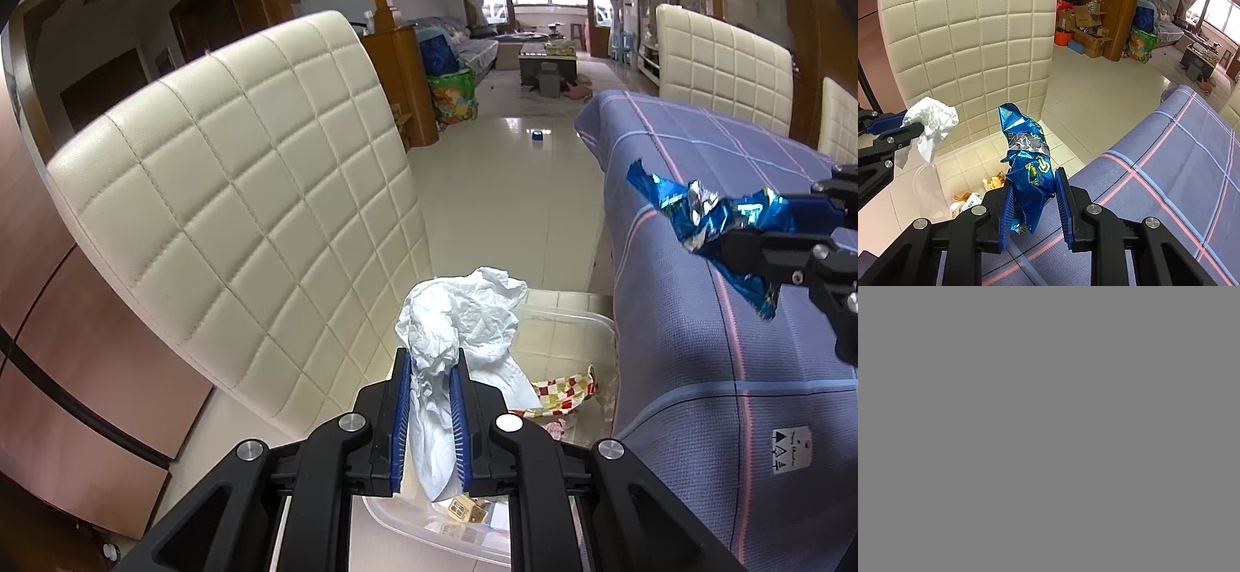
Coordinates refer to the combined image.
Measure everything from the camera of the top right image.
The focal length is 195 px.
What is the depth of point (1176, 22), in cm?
361.4
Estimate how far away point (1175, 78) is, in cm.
208.9
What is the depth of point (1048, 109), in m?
1.403
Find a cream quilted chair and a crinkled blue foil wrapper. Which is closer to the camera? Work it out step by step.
Cream quilted chair: at (972, 36), depth ~ 35.4 cm
Crinkled blue foil wrapper: at (1026, 150), depth ~ 11.8 cm
Compare the depths: 11.8 < 35.4
Closer to the camera: crinkled blue foil wrapper
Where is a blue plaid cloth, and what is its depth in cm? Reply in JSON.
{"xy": [1193, 163], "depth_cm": 23.0}
